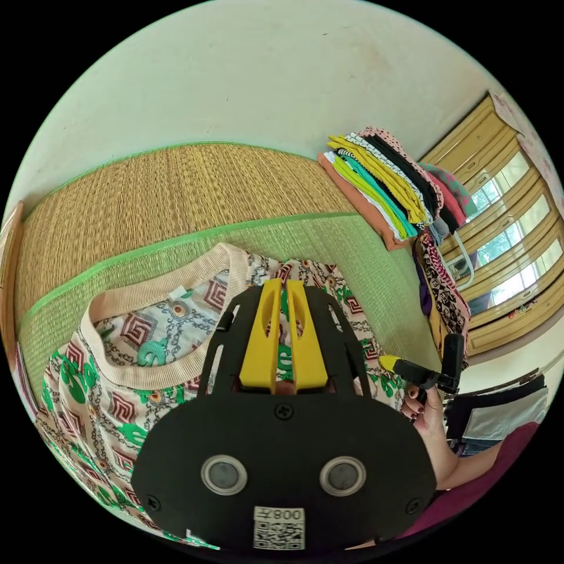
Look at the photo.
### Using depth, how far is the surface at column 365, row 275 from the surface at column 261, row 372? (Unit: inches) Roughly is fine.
Roughly 18in.

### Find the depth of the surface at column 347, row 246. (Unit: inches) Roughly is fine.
18in or so.

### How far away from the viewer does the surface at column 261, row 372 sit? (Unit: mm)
Around 65mm.

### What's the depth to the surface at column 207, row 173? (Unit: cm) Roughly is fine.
That's 33cm.

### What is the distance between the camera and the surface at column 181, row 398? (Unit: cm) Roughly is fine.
Around 17cm.

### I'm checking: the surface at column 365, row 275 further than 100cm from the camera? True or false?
false

